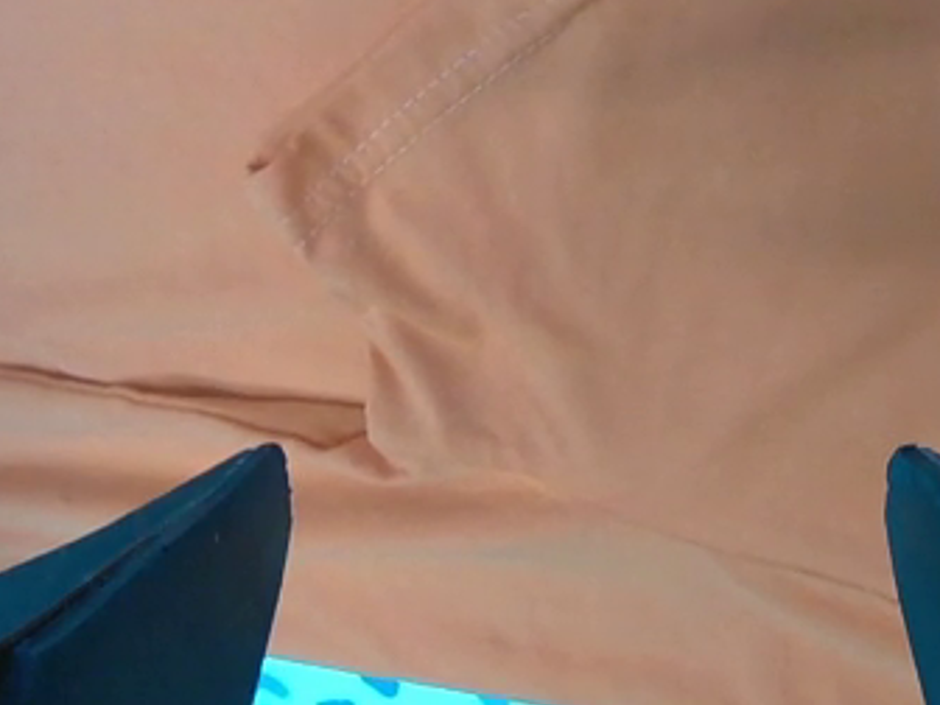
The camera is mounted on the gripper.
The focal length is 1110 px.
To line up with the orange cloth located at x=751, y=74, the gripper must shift right.
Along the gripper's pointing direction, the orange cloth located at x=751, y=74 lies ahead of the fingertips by 8 cm.
